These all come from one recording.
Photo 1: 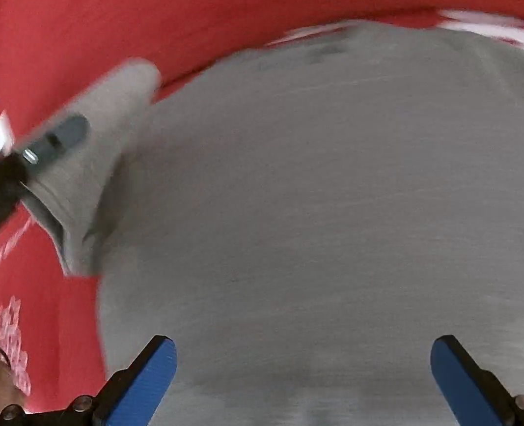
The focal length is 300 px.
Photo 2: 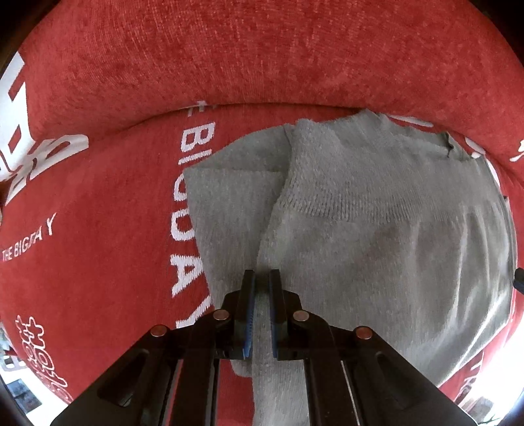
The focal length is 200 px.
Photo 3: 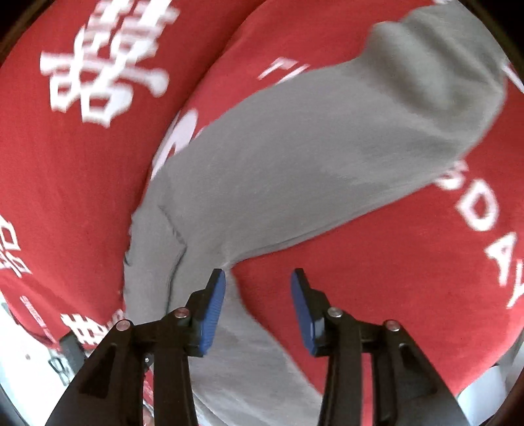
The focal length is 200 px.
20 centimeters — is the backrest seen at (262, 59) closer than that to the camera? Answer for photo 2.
Yes
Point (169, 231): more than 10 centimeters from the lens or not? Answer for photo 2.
Yes
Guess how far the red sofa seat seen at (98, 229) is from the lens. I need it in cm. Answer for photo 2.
16.1 centimeters
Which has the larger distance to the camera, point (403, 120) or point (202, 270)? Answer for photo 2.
Point (403, 120)
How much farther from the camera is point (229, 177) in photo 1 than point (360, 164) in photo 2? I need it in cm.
7.3 centimeters
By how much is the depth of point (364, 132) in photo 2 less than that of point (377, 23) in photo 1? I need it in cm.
6.7 centimeters
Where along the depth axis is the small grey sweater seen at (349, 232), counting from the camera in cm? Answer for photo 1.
18.0 centimeters
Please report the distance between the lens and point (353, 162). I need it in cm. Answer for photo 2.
15.4 centimeters
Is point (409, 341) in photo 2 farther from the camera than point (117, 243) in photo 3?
No
